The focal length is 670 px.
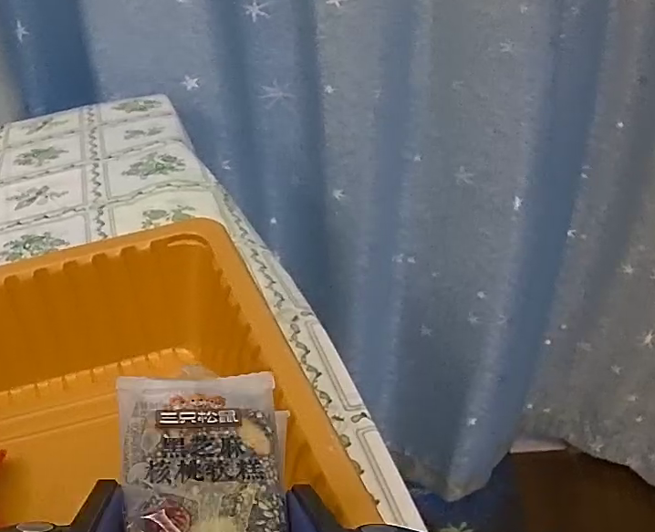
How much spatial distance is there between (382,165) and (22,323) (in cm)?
55.7

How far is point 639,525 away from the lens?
3.623ft

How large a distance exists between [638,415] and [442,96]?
2.330ft

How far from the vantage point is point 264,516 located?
0.421ft

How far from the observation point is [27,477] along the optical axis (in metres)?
0.293

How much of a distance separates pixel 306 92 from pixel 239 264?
508 millimetres

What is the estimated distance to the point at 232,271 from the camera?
325 mm

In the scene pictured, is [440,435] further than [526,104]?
Yes

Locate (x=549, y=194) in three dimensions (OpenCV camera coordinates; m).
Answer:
(0.285, -0.094, 0.843)

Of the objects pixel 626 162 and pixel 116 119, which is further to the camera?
pixel 626 162

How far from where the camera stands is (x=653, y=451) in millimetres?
1130

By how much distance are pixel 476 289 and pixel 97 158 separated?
515mm

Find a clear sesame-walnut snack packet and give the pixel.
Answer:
(198, 481)

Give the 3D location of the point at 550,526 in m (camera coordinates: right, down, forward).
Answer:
(0.410, 0.444, 1.108)

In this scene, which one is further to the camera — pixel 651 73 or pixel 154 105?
pixel 651 73

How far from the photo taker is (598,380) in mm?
1124

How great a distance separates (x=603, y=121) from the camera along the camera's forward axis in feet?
2.812

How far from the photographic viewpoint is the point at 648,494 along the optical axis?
1156 millimetres
